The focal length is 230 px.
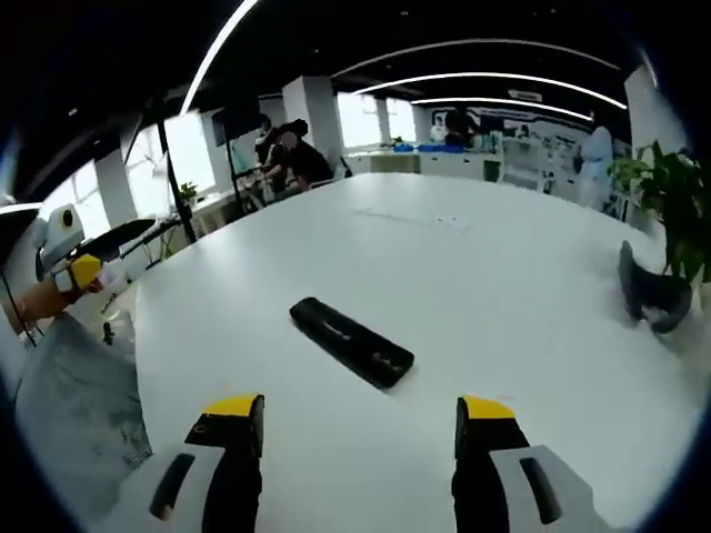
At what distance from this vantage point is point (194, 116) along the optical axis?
227.4cm

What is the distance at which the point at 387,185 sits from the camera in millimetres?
823

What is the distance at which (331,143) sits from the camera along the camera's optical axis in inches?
127.15

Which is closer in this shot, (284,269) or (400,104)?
(284,269)

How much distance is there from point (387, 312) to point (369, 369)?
0.084 meters

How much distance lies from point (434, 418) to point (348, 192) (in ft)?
2.569

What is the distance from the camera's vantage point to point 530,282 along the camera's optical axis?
0.848ft

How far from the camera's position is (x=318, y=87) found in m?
2.601

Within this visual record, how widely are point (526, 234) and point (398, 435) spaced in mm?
438

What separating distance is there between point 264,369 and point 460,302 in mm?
226

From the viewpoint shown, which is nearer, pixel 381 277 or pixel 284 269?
pixel 381 277

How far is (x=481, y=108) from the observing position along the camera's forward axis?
3.376 meters

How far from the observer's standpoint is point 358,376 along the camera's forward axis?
0.196m

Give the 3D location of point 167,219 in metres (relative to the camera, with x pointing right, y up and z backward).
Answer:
(-0.646, 0.222, -0.583)

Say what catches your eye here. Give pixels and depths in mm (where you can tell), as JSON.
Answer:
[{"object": "black remote control", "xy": [351, 341], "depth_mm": 210}, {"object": "white table", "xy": [511, 267], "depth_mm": 294}, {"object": "potted plant", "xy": [667, 205]}]

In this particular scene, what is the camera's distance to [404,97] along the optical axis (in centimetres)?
426.5

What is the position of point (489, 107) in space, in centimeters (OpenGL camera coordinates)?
(274.5, 368.4, -323.3)

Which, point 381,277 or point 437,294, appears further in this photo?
point 381,277
